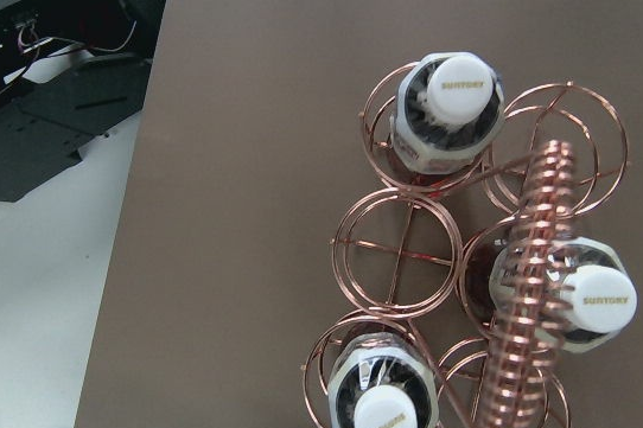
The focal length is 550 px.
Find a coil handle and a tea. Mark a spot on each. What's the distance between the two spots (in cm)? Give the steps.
Coil handle: pixel (532, 280), depth ~ 22.7 cm
Tea: pixel (420, 129), depth ~ 30.2 cm
Difference across the image ~ 8.1 cm
Depth difference = 30.2 - 22.7 = 7.5 cm
Distance = sqrt(difference across the image**2 + depth difference**2) = sqrt(8.1**2 + 7.5**2) = 11.0 cm
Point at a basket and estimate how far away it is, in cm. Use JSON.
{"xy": [401, 261], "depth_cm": 48.2}
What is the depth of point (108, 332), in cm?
52.0
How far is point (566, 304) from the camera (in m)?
0.260
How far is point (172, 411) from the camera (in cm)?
50.6
